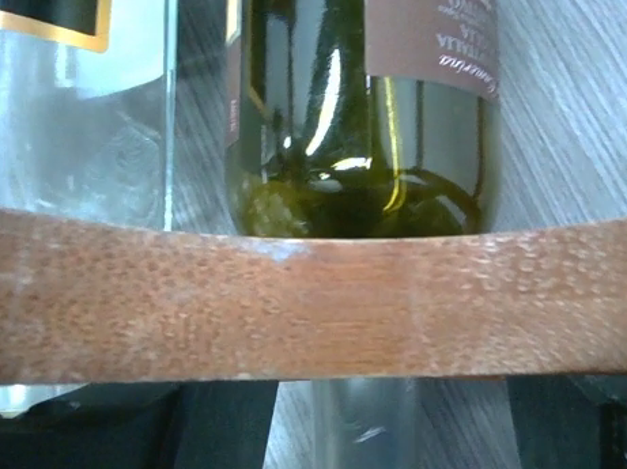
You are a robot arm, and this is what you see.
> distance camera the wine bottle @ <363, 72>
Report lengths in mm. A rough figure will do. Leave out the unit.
131
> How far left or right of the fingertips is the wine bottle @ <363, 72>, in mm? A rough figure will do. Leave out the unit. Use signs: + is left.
5
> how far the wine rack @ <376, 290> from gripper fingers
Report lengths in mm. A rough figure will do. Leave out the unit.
87
